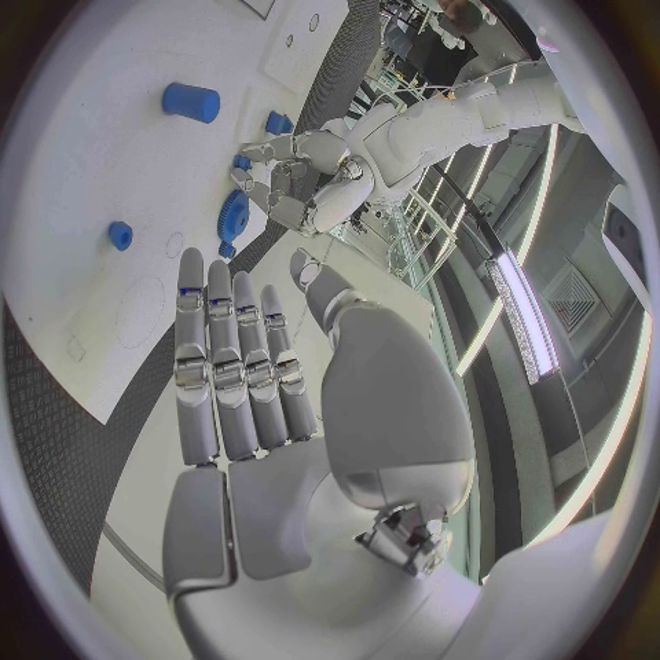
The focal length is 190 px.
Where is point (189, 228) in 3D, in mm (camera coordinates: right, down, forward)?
(-142, -85, 155)

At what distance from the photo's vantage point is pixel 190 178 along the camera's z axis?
0.121 meters

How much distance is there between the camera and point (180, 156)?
9.7 cm

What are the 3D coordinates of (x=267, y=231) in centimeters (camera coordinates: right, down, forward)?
(-14.1, -19.8, 43.2)

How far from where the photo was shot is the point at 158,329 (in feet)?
0.558

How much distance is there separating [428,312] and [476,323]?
129.6cm

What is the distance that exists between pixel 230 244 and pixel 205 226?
58mm

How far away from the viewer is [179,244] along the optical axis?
15.0cm

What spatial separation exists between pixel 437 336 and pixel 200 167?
2.384 meters

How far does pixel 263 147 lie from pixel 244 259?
239 mm

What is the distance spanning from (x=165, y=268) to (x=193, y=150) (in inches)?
3.79

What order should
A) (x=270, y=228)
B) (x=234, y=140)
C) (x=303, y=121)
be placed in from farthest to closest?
1. (x=270, y=228)
2. (x=303, y=121)
3. (x=234, y=140)

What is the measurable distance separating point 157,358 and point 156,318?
60mm

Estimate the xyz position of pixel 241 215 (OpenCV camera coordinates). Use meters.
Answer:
(-0.112, -0.126, 0.222)

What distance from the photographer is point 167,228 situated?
4.87 inches

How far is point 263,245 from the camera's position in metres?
0.455

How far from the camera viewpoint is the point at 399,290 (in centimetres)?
123.4

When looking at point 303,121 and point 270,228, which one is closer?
point 303,121

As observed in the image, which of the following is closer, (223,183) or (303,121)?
(223,183)

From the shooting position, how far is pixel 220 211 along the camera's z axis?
19.7 cm

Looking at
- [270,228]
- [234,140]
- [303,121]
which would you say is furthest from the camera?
[270,228]

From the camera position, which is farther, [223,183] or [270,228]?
[270,228]

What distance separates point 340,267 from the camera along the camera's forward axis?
1246 mm
